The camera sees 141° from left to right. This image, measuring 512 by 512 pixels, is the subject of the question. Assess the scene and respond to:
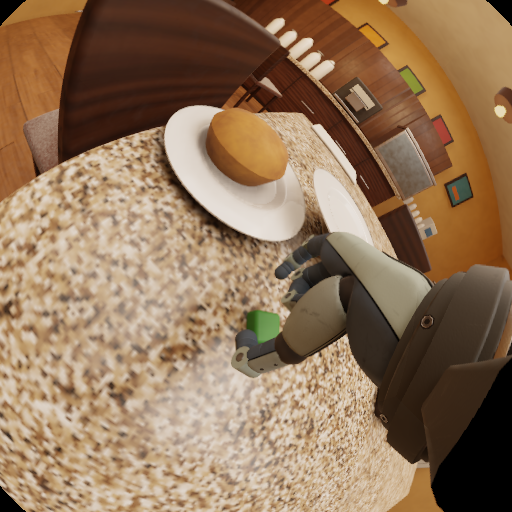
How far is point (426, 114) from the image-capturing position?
7.266ft

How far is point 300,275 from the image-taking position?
0.147 meters

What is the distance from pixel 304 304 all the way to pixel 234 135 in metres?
0.167

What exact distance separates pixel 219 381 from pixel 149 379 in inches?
2.05

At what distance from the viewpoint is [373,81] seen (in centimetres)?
234.3

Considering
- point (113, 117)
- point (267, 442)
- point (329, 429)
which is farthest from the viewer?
point (113, 117)

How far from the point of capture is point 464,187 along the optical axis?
2.562 m

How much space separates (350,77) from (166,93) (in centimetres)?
413.2

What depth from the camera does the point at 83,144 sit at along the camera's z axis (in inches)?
8.28

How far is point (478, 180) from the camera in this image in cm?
233.4

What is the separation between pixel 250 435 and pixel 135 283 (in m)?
0.149

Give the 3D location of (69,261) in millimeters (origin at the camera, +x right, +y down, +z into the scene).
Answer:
(-117, 3, 93)

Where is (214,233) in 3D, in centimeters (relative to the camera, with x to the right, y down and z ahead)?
(-3.7, -2.0, 18.0)

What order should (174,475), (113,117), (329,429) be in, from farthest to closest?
1. (113,117)
2. (329,429)
3. (174,475)

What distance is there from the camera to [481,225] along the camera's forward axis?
2743 mm

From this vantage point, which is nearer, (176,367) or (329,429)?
(176,367)

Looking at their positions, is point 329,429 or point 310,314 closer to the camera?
point 310,314

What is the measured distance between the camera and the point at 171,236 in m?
0.151

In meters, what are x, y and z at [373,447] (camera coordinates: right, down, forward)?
(0.225, 0.366, 0.228)

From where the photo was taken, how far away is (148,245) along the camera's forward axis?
0.445 feet

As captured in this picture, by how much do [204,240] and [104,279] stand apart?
0.087 m

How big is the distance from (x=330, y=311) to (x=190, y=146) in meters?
0.192

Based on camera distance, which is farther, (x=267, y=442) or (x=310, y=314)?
(x=267, y=442)
